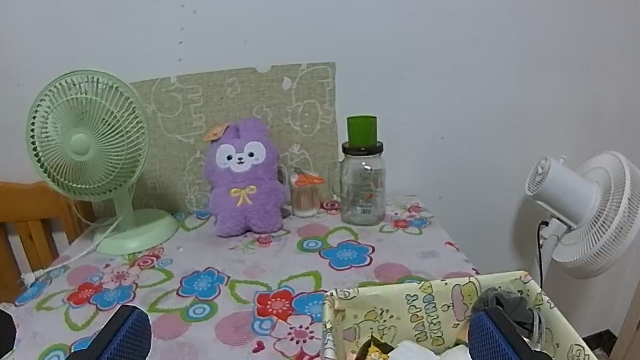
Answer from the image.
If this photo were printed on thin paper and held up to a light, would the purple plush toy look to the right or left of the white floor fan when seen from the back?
Right

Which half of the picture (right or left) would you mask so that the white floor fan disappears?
Right

